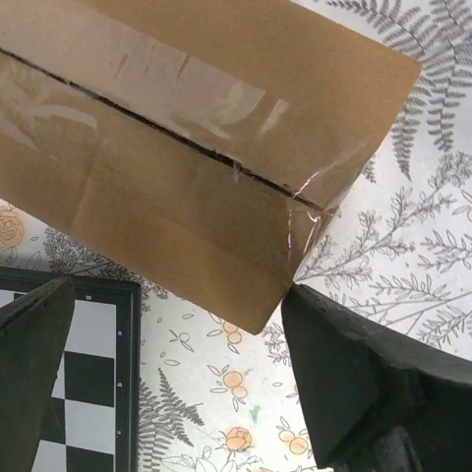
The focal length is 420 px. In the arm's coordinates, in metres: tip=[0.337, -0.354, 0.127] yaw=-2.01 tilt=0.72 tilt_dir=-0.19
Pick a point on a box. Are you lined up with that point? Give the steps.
Box: at (174, 123)
Spot straight below the gripper: (174, 293)
Gap right in the image: about 0.003 m
Gap up in the image: about 0.057 m
Image right, in the arm's axes = (cos(yaw), sin(yaw)) = (cos(-2.01), sin(-2.01)) = (-0.425, -0.905)
Image up, in the arm's axes = (-sin(yaw), cos(yaw)) = (0.905, -0.425)
Move = gap right * image right + gap up * image up = 0.003 * (-0.425, -0.905) + 0.057 * (0.905, -0.425) = (0.050, -0.027) m
Goal = tip + move = (0.337, -0.354) + (0.050, -0.027) = (0.387, -0.381) m
Length of the move = sqrt(0.050^2 + (-0.027)^2) = 0.057 m
Lined up (within 0.02 m)? 0.057 >= 0.02, so no
